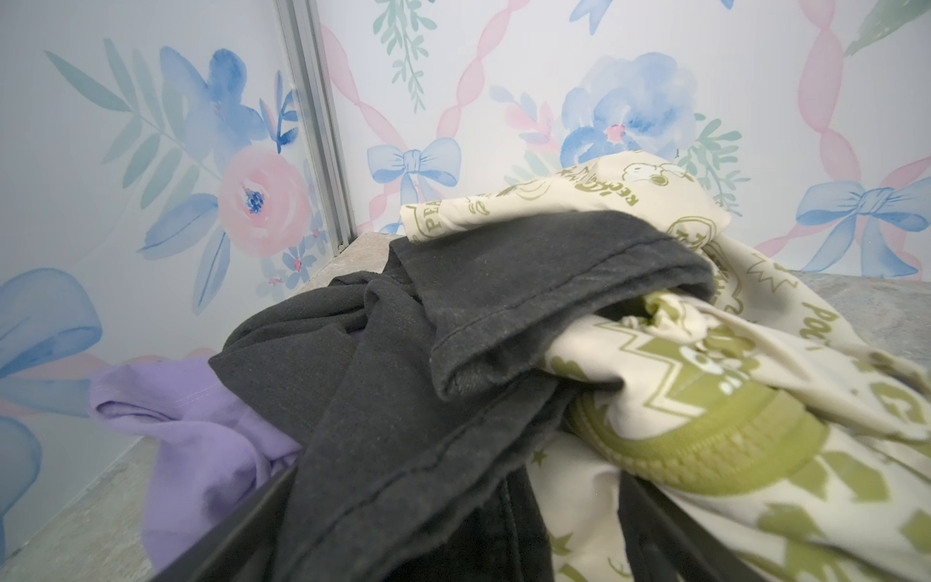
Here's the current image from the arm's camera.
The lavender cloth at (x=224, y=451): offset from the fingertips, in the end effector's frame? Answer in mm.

You'd move 110 mm left, 43 mm down and 48 mm forward.

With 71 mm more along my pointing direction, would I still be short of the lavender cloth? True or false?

False

